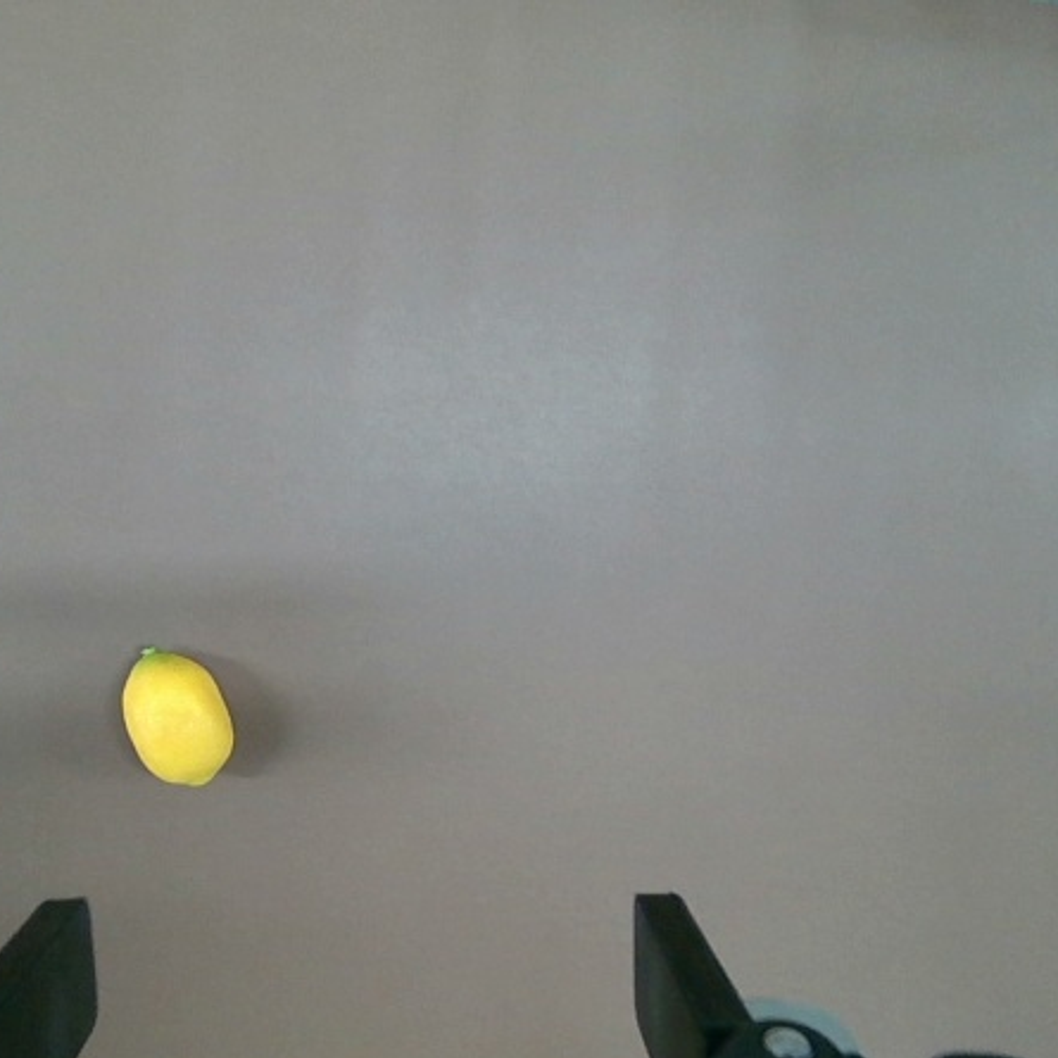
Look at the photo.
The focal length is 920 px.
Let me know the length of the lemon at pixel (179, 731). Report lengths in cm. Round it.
9 centimeters or so.

